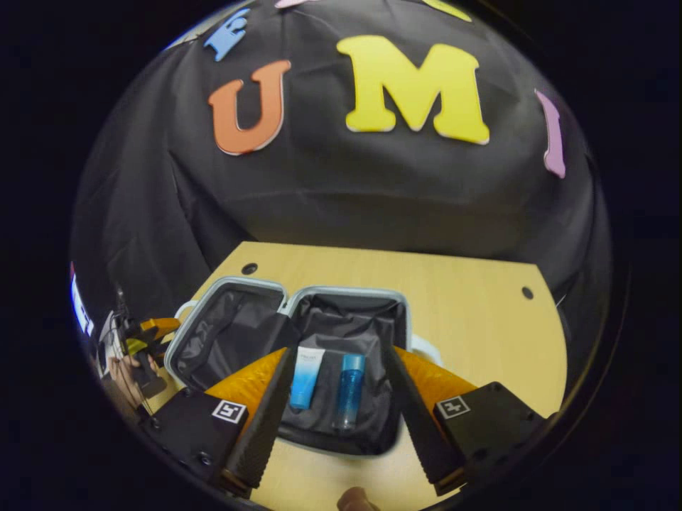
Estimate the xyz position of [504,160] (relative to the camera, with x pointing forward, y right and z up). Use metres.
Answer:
(0.398, 0.407, 0.274)

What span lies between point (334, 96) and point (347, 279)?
574 millimetres

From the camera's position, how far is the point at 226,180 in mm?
750

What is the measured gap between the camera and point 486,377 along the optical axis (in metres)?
0.297

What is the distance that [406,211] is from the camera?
0.603 metres

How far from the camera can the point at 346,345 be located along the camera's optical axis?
0.393 meters

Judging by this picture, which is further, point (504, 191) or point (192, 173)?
point (192, 173)

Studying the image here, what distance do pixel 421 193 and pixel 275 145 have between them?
470mm

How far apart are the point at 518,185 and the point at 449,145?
0.225 metres

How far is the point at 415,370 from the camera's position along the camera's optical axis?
0.356 feet

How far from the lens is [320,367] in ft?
1.189

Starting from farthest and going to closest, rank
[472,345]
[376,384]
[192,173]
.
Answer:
[192,173] → [472,345] → [376,384]

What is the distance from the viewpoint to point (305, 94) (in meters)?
0.463

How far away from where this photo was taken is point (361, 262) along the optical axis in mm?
646

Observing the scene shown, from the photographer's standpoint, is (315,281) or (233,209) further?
(233,209)

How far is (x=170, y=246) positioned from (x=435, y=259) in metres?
1.098

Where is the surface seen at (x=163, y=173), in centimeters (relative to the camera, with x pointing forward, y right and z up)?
(69.5, -79.9, 42.2)

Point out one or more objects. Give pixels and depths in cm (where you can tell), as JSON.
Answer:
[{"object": "table", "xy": [473, 305], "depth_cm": 45.2}, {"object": "tube", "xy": [306, 378], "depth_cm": 33.3}, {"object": "bottle", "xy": [349, 392]}]
